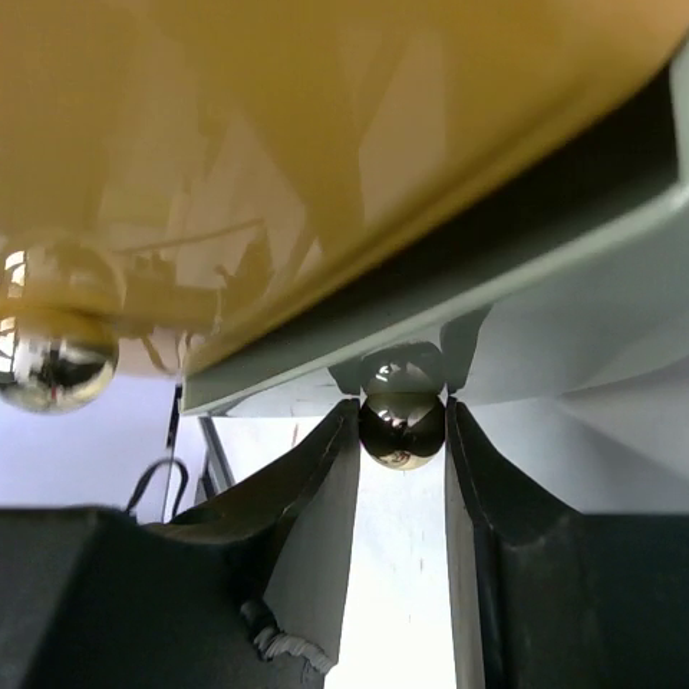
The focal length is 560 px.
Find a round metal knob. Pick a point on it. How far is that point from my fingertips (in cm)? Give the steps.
Where the fingertips would meet: at (404, 415), depth ~ 14.9 cm
Round metal knob: at (46, 362), depth ~ 10.2 cm
Forward = object depth - fingertip depth = 10.2 - 14.9 = -4.7 cm
Right of the fingertips ~ -6.4 cm
Down from the fingertips ~ -1.5 cm
Distance = sqrt(forward**2 + right**2 + down**2) = sqrt((-4.7)**2 + (-6.4)**2 + (-1.5)**2) = 8.1 cm
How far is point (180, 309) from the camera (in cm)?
11.4
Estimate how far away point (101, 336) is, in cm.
11.1
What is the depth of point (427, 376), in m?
0.126
